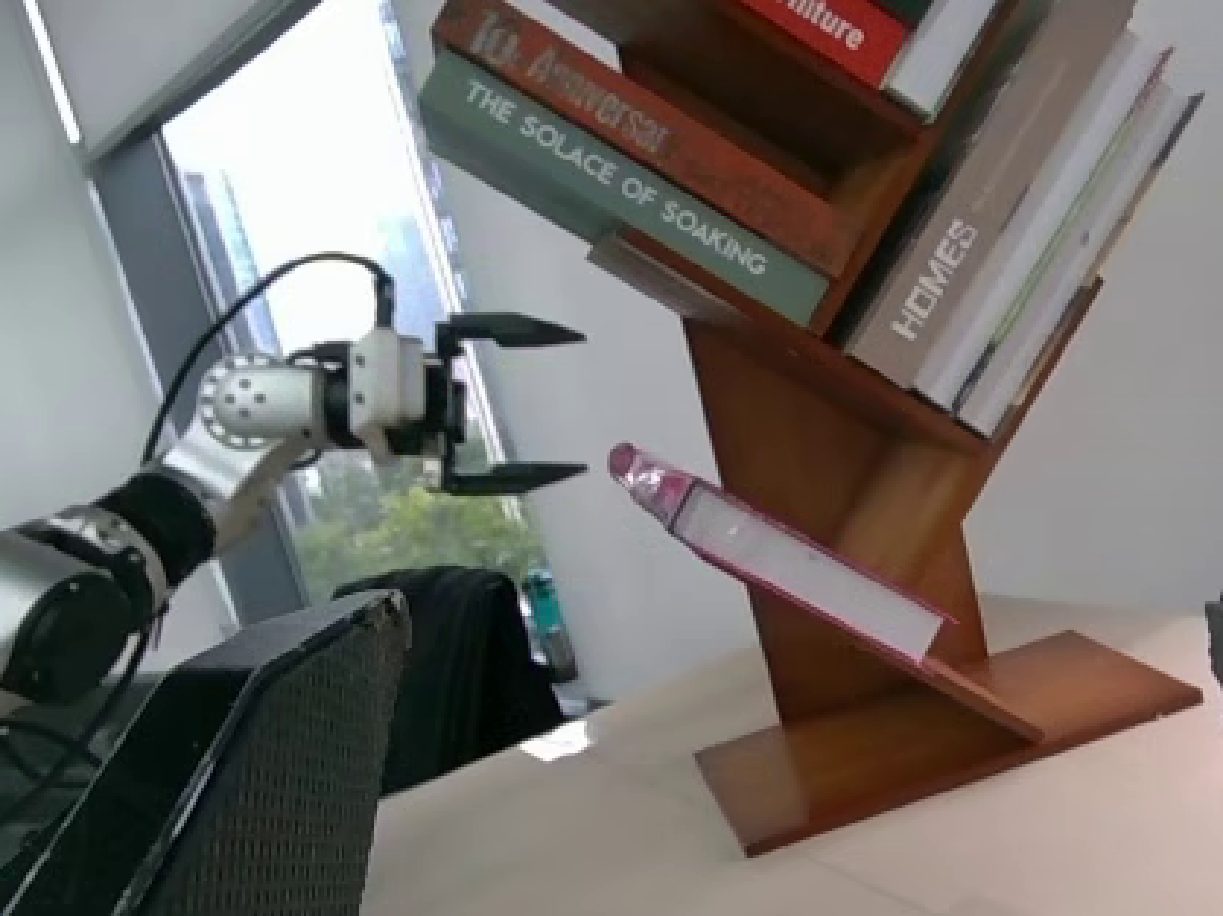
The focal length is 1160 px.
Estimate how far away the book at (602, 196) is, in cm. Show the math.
Actual size: about 20.1 cm
Endpoints: (423, 89), (806, 318)
Apparent size = sqrt((806 - 423)^2 + (318 - 89)^2) = 446 px
Depth = focal length * actual size / apparent size = 1160 * 20.1 / 446 = 52.3 cm
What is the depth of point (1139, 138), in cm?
56.3
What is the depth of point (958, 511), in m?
0.62
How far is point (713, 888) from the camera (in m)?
0.56
